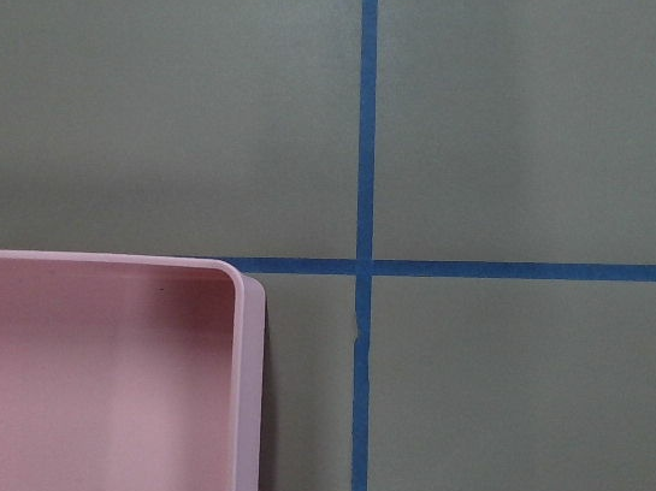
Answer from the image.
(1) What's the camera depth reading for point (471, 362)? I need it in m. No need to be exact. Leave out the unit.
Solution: 0.35
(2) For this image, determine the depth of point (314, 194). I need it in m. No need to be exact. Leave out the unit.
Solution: 0.37
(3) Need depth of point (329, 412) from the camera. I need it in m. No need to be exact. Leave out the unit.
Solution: 0.36
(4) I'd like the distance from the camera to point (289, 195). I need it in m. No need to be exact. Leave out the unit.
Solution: 0.37
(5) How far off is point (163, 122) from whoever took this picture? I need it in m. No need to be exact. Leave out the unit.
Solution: 0.38
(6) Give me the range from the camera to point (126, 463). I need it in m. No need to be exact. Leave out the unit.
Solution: 0.36
